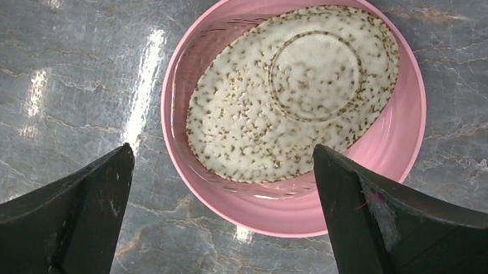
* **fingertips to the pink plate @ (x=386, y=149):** 6.6 in
